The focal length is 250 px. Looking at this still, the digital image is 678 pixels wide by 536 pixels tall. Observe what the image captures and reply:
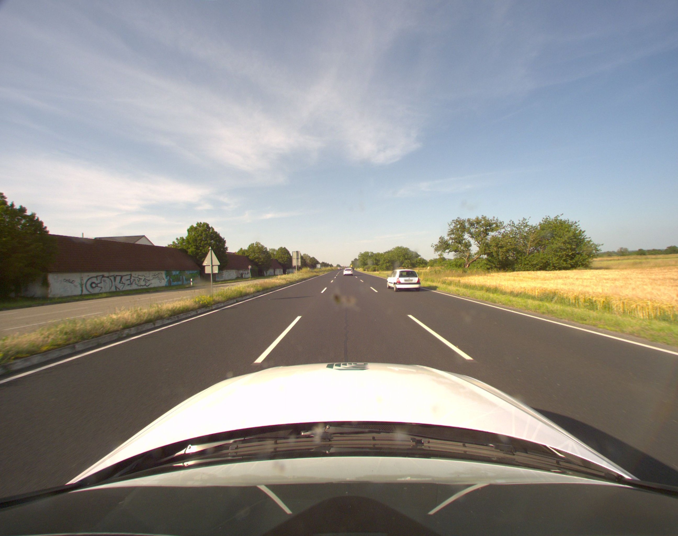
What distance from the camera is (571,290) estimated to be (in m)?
11.4

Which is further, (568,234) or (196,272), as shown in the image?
(196,272)

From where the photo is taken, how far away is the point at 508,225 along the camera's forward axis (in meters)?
36.4

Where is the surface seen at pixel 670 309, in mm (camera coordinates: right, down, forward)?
(9834, 1274, 7643)

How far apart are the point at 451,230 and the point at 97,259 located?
155ft

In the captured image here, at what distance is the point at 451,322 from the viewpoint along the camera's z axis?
6924 millimetres

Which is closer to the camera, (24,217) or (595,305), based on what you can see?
(595,305)

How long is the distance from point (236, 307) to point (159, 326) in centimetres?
341

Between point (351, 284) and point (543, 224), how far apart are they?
28.1 m

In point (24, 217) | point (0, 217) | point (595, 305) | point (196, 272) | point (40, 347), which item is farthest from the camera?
point (196, 272)

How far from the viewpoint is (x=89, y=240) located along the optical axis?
30.9 m

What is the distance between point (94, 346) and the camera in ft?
17.2

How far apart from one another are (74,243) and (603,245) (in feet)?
206

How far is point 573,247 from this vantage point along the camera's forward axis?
32.9 m

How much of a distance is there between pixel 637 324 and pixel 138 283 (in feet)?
147

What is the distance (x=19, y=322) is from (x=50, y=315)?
5.60 feet

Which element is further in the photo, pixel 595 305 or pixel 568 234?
pixel 568 234

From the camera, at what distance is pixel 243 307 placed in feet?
34.5

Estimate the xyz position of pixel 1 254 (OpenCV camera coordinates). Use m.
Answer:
(-27.24, -0.96, 20.17)

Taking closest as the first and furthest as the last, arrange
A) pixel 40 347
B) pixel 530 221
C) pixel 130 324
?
1. pixel 40 347
2. pixel 130 324
3. pixel 530 221

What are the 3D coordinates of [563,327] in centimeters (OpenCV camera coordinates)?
(536, 147, 619)

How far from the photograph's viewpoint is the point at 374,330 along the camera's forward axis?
6.22m

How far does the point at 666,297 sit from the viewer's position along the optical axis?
850 cm
